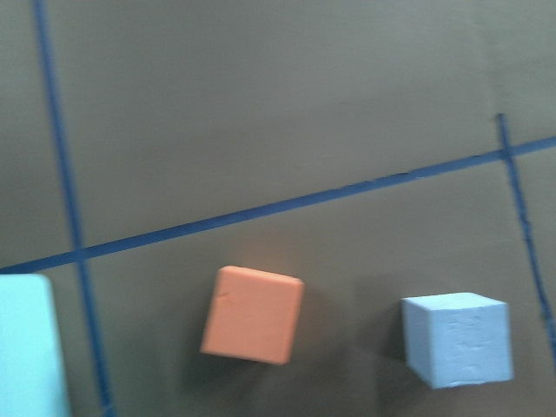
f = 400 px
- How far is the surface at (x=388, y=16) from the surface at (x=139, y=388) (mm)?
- 404 millimetres
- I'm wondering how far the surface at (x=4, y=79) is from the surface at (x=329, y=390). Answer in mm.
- 399 millimetres
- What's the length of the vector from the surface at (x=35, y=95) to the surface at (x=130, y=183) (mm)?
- 116 millimetres
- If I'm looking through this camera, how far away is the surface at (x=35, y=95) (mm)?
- 358 millimetres
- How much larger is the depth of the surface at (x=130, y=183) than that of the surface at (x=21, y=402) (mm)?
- 77 millimetres
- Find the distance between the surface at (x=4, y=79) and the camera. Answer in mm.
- 357 millimetres
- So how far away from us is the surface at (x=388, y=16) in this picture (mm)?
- 378 millimetres
